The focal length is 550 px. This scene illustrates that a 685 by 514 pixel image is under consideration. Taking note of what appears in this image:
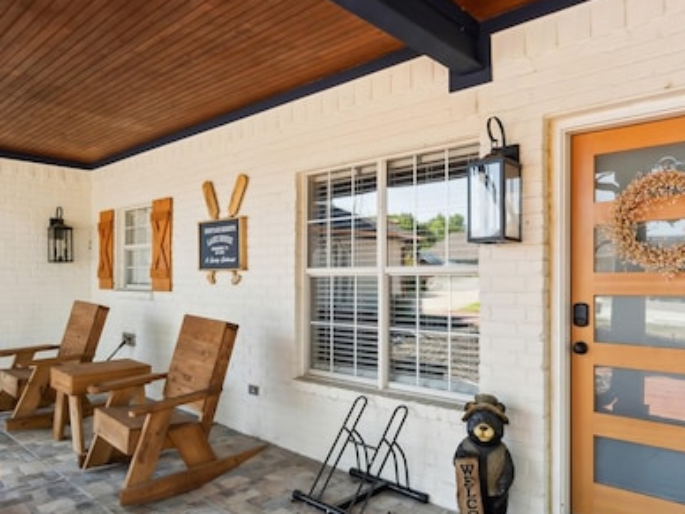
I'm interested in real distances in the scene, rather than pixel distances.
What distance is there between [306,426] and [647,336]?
250 centimetres

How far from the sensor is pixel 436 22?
2809 mm

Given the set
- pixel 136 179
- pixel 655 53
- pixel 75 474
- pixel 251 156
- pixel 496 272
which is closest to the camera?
pixel 655 53

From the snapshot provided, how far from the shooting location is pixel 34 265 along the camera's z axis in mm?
6826

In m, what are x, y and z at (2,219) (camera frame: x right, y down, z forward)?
(-3.92, -0.41, 6.60)

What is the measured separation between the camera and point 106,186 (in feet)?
22.7

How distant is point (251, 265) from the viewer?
15.4ft

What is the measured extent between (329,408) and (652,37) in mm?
2986

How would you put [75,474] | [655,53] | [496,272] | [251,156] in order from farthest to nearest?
1. [251,156]
2. [75,474]
3. [496,272]
4. [655,53]

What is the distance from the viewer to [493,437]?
2.74 meters

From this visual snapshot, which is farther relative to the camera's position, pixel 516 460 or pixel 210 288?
pixel 210 288

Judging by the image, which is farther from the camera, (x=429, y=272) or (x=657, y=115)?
(x=429, y=272)

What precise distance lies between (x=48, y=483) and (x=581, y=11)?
4248 mm

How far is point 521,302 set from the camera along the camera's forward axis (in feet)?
9.67

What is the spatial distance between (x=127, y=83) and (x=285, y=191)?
1.40 m

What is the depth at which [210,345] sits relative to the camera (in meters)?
3.90

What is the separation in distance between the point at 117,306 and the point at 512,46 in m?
5.31

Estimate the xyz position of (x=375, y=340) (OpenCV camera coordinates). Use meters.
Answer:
(0.24, 0.60, 3.90)

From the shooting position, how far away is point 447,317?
3.45m

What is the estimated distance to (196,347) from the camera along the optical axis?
407 cm

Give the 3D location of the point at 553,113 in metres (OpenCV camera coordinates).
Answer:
(1.11, -0.75, 2.89)

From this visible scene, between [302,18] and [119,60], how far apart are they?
145 centimetres

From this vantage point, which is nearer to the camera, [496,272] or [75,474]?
[496,272]
